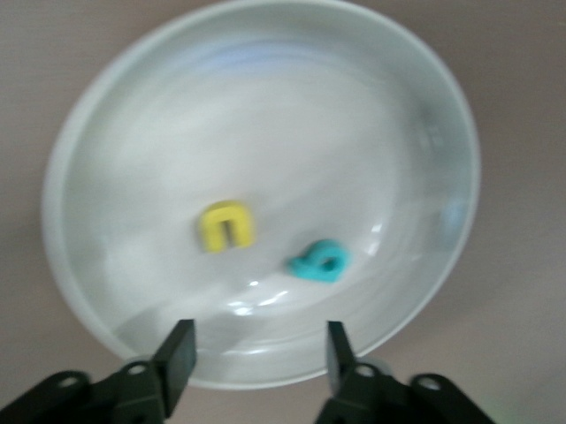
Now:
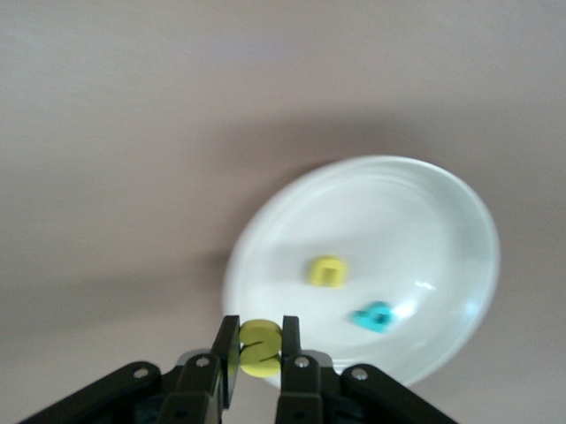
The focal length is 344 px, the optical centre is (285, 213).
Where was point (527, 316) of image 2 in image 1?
[545, 196]
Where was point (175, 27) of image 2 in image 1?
out of view
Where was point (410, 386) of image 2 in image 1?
[408, 325]
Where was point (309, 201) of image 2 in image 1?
[141, 130]
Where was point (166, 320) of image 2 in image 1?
[42, 350]
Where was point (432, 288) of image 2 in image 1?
[396, 200]
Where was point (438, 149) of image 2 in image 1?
out of view
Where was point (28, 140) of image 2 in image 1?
out of view
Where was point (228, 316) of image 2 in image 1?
on the gripper
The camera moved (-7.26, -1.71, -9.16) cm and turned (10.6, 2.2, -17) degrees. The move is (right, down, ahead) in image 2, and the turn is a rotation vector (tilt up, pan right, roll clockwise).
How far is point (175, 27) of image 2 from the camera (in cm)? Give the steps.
Match in image 1: out of view, so can't triangulate
Estimated depth ≈ 20.1 cm
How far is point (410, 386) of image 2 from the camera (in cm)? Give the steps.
Match in image 1: (408, 325)
Lens distortion: small
Without the rotation = (408, 325) rotated by (-10.6, -2.2, 17) degrees = (353, 431)
Shift in x = 353 - 410 = -57 px
Pixels from centre = 353 - 285 = 68 px
Depth = (focal length × move right - pixels from centre × move ahead) / shift = (344 × (-7.26) - 68 × (-9.16)) / (-57) = (-2497.44 - (-622.88)) / (-57) = -1874.56 / (-57) = 32.9 cm
